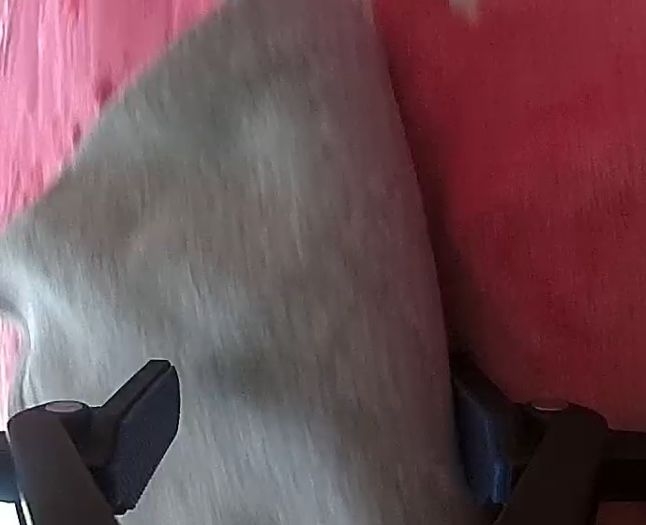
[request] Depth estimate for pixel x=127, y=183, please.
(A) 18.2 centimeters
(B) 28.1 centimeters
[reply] (A) 18.2 centimeters
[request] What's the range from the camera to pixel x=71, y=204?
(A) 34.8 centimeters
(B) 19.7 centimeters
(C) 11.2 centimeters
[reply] (B) 19.7 centimeters
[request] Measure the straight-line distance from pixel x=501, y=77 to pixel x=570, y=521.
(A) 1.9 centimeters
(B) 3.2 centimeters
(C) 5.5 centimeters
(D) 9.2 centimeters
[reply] (D) 9.2 centimeters
